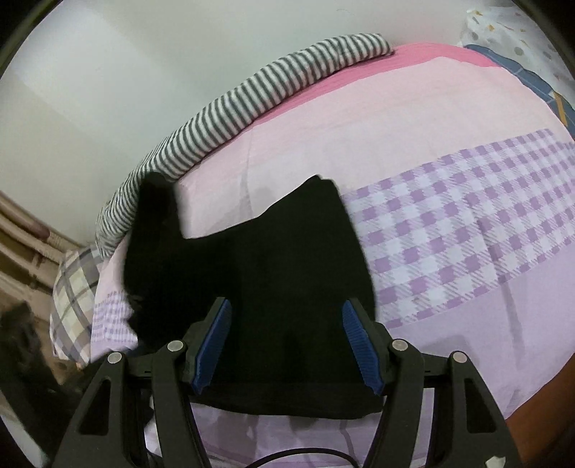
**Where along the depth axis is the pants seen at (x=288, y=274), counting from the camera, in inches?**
8.1 in

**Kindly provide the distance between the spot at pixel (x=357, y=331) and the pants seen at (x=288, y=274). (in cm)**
12.1 cm

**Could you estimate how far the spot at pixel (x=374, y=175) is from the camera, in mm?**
212 mm

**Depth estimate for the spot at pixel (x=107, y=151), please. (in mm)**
496 mm

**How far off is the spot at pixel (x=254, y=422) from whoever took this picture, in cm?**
16.1 cm

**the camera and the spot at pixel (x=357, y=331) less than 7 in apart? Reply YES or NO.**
YES

